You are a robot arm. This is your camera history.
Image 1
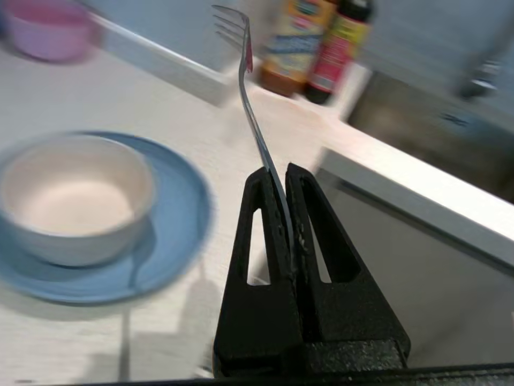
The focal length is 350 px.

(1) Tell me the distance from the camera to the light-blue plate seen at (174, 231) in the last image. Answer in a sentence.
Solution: The depth is 0.313 meters.
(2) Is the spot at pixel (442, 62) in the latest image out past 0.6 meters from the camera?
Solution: Yes
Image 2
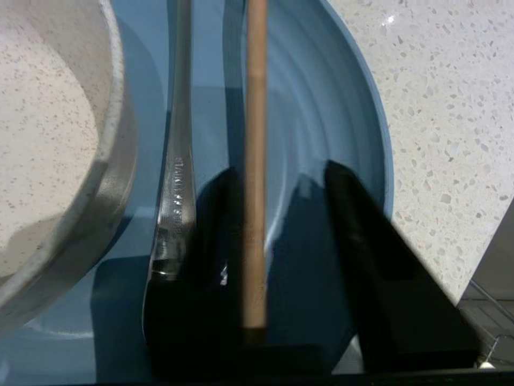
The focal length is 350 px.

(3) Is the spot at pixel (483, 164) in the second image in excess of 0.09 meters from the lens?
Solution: Yes
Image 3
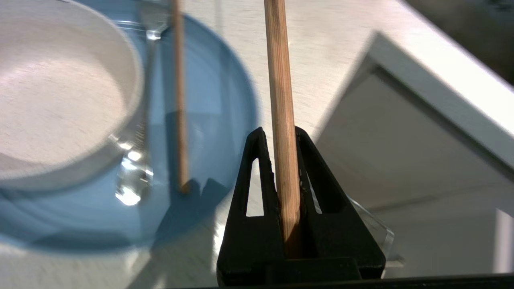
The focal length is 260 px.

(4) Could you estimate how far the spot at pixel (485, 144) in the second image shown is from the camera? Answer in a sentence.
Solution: It's 0.166 meters away.
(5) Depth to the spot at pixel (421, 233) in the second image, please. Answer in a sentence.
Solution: I'd estimate 0.147 meters.
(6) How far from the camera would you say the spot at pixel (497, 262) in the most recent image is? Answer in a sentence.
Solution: I'd estimate 0.369 meters.
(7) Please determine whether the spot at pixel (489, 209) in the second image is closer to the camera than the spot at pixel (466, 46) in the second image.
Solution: Yes
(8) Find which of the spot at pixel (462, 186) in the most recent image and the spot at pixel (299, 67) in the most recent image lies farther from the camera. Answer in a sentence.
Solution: That would be the spot at pixel (462, 186) in the most recent image.
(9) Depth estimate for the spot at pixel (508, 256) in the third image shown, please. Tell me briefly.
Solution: Roughly 0.365 meters from the viewpoint.
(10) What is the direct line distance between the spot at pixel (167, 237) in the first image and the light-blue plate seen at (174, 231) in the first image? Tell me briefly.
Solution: ~0.010 meters
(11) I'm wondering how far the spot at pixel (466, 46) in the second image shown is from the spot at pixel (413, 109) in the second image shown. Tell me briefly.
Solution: Around 0.054 meters, point to point.
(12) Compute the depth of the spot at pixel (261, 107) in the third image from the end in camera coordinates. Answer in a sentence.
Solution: It's roughly 0.548 meters from the lens.
